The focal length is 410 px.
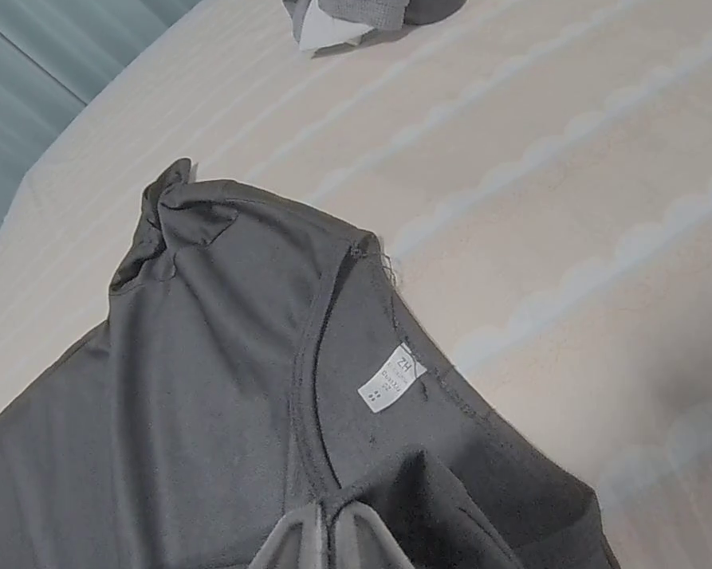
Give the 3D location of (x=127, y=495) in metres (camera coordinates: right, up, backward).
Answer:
(-0.139, -0.130, -0.213)

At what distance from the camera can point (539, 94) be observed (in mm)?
234

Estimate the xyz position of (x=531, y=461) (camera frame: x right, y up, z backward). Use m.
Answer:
(0.066, -0.065, -0.142)

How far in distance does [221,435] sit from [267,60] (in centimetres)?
43.4

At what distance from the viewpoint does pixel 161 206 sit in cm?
34.8

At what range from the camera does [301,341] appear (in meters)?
0.222

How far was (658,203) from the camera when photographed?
6.63 inches

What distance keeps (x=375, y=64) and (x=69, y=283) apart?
44.4 centimetres

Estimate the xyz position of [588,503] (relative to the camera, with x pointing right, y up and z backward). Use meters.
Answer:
(0.081, -0.074, -0.122)

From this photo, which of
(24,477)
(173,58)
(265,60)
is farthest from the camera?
(173,58)

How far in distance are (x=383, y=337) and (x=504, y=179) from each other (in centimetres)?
10.8

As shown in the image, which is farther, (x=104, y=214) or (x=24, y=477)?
(x=104, y=214)

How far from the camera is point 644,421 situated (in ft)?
0.431

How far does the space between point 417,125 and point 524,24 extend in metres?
0.123

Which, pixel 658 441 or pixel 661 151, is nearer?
pixel 658 441

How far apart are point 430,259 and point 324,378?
8.3cm

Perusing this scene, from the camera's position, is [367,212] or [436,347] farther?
[367,212]

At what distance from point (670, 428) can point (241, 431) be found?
20.1 centimetres

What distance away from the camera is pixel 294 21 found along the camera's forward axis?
0.427 m

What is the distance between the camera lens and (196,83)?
1.868 feet

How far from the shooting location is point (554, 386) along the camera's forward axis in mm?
156

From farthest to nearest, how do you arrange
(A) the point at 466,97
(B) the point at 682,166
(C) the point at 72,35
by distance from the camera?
1. (C) the point at 72,35
2. (A) the point at 466,97
3. (B) the point at 682,166

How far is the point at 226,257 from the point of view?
294mm
